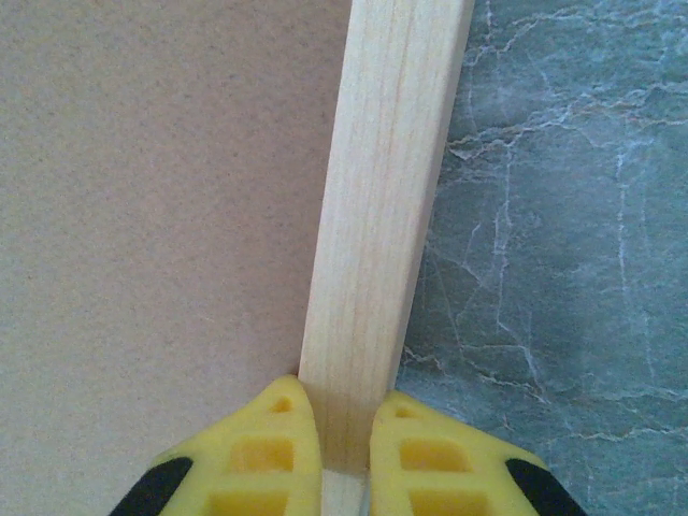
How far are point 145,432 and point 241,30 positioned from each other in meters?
0.127

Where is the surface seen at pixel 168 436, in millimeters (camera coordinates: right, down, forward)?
(-59, 60, 137)

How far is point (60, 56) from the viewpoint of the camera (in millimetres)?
118

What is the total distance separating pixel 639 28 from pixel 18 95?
6.34 inches

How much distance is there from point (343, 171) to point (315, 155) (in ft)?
0.097

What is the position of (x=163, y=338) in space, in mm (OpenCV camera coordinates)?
(-57, 26, 128)

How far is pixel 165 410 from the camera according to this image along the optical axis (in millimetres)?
135

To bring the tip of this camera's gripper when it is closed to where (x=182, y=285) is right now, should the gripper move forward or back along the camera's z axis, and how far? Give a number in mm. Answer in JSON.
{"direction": "forward", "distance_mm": 29}

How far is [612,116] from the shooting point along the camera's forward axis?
0.084 m

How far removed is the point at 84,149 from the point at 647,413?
0.531 ft

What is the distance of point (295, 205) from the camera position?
107mm

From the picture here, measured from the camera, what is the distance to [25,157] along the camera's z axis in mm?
129

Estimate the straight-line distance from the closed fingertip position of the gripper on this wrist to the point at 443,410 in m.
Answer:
0.028

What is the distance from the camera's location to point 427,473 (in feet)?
0.198

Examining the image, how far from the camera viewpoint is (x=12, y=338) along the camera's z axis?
148mm

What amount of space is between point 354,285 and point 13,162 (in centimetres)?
12.4

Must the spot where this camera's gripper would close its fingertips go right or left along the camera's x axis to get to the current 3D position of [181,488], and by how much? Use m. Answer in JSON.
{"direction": "left", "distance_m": 0.023}

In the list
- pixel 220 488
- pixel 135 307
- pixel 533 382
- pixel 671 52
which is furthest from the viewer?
pixel 135 307

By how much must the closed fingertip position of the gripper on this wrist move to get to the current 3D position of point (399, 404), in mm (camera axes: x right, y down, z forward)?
(10, -6, -10)

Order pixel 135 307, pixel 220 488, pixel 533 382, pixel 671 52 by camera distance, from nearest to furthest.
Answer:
pixel 220 488
pixel 671 52
pixel 533 382
pixel 135 307

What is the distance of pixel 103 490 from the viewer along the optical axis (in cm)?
15.1

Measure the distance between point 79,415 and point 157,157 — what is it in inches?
3.88

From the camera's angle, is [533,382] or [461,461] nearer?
[461,461]

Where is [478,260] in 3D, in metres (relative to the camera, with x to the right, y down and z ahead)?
(0.030, 0.001, 0.097)

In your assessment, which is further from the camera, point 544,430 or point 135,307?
point 135,307

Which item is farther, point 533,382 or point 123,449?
point 123,449

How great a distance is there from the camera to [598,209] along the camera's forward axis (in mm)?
88
